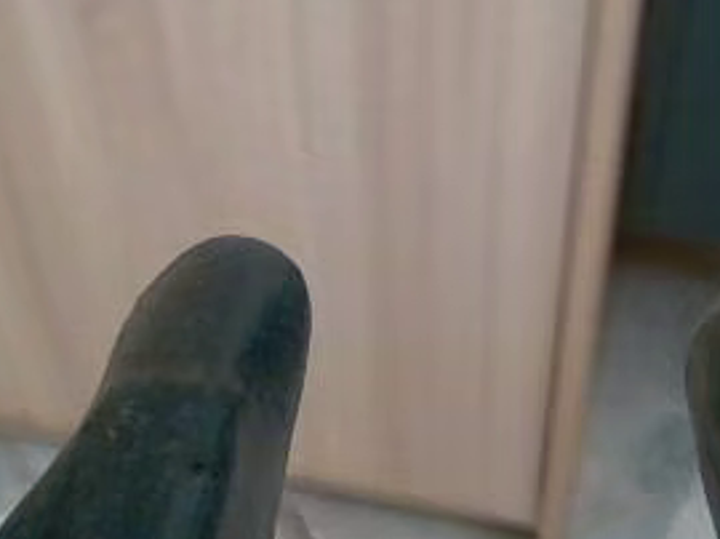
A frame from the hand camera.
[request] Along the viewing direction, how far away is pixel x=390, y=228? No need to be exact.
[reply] The depth is 0.57 metres.
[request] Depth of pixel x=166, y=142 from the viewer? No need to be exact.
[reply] About 0.57 metres.
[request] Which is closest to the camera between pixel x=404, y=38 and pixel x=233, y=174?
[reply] It's pixel x=404, y=38.
